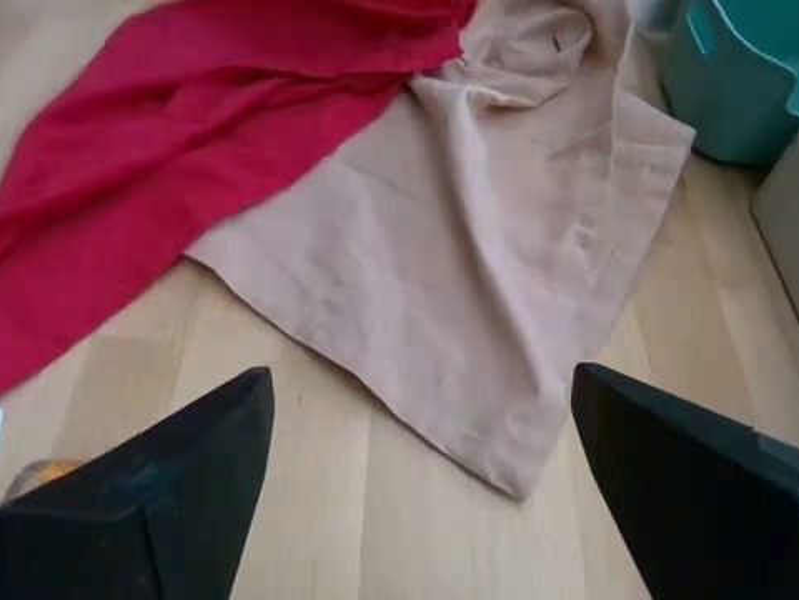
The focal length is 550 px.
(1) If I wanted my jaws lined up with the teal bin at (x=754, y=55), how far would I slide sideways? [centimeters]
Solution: 19.5 centimetres to the right
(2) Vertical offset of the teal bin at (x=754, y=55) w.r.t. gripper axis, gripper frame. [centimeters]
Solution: 7.7 centimetres up
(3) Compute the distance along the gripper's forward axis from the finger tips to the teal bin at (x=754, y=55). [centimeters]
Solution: 22.5 centimetres
